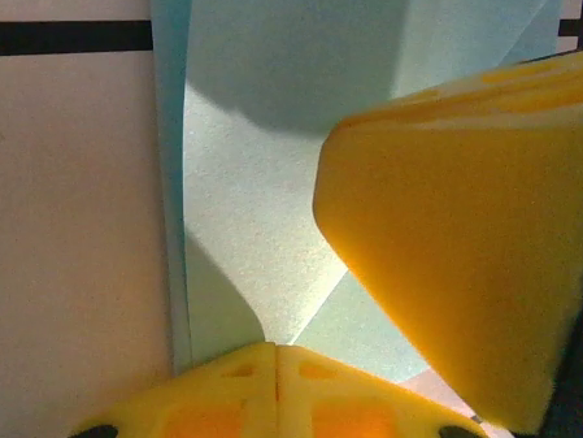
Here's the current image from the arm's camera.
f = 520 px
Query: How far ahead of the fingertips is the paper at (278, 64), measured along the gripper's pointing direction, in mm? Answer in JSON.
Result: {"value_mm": 13}
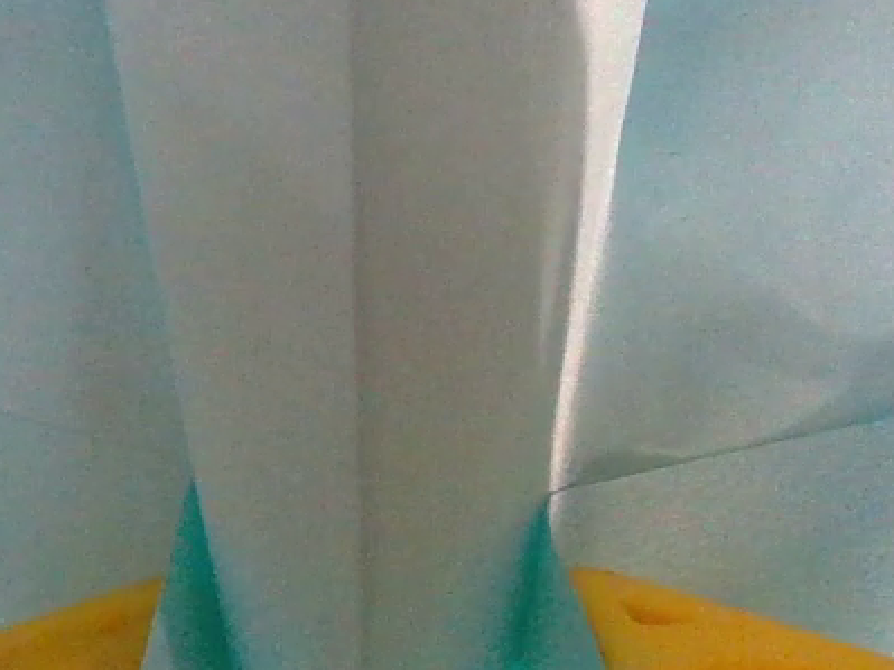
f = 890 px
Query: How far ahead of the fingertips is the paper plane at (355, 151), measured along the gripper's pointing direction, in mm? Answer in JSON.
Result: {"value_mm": 14}
